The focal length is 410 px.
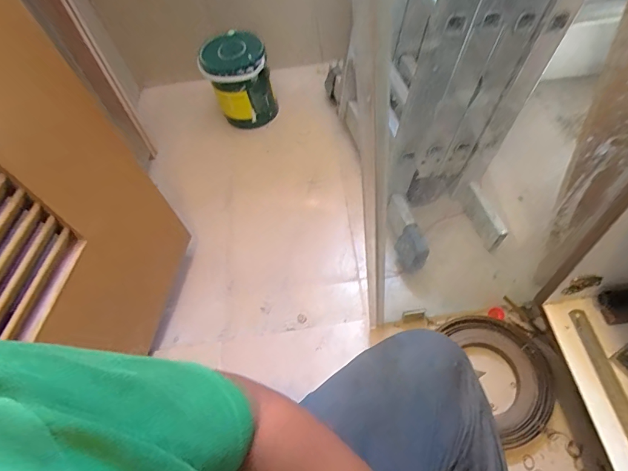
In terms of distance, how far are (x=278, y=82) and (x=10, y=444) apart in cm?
123.9

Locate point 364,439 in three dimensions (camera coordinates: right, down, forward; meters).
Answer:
(0.056, 0.220, 0.437)

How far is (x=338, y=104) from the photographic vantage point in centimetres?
124.2

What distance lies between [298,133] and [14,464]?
1.167 m

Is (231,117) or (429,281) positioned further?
(231,117)

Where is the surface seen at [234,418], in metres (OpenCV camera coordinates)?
(-0.060, 0.141, 0.319)

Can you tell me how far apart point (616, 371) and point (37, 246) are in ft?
2.859

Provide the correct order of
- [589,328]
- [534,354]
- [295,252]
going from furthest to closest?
1. [295,252]
2. [534,354]
3. [589,328]

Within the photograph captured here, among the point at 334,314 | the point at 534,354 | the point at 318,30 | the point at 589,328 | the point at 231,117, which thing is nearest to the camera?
the point at 589,328

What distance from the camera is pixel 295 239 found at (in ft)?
3.389

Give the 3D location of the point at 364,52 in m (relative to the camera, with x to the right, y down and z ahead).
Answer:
(0.137, -0.493, 1.091)

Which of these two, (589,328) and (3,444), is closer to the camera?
(3,444)

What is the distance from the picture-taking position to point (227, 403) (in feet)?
1.072

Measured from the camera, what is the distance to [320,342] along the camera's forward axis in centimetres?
84.6

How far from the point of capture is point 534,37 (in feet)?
2.144

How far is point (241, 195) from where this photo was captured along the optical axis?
3.737 feet

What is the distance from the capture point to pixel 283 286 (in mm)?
941

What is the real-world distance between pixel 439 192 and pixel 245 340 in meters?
0.560

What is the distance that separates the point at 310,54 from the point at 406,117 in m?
0.768

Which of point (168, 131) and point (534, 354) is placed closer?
point (534, 354)

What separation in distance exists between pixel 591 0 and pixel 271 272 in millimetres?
1018

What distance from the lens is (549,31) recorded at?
2.130ft

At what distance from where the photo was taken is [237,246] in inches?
41.47
